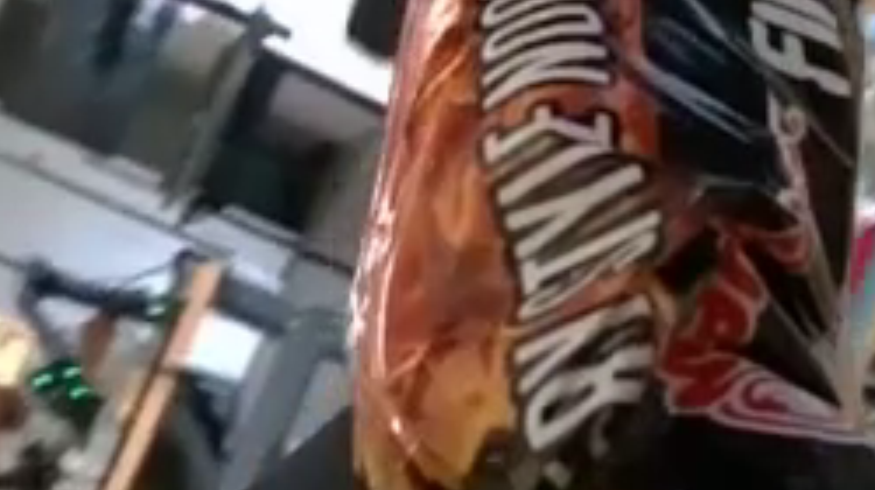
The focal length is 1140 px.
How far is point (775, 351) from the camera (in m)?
0.071
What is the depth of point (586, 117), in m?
0.075
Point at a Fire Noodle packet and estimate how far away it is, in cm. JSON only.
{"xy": [610, 446], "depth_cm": 6.7}
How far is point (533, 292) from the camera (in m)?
0.072
